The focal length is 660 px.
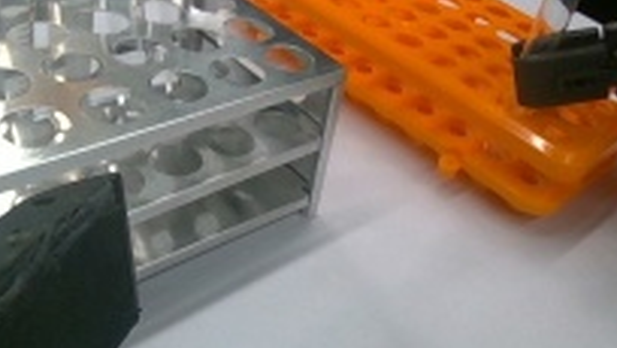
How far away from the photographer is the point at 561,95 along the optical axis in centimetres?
27.6

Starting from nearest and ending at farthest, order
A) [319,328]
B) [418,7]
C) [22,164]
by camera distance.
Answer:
[22,164] → [319,328] → [418,7]

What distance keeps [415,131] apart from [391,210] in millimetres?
49

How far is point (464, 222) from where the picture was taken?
1.004 feet

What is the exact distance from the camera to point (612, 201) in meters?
0.339

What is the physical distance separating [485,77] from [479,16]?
0.080 meters

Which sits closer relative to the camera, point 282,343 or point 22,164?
point 22,164

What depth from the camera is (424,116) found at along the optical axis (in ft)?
1.096

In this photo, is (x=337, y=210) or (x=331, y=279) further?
(x=337, y=210)

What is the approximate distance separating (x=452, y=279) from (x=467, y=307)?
15 mm

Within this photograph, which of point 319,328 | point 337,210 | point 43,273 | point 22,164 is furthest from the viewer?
point 337,210

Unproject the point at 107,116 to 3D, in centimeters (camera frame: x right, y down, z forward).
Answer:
(-5.9, -1.7, 20.3)

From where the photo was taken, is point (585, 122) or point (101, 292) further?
point (585, 122)

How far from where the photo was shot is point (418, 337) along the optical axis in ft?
0.815

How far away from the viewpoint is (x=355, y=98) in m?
0.357

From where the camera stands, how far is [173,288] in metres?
0.250

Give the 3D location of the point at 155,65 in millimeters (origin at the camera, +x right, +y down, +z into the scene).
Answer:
(-50, -37, 229)

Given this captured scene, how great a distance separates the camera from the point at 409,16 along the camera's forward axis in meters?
0.365

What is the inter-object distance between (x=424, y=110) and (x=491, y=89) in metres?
0.040

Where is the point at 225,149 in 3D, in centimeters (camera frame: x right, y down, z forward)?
(-2.9, -0.9, 24.3)

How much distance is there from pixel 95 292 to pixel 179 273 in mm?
177

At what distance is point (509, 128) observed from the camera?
28.9 cm

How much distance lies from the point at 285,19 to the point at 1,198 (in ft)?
0.749
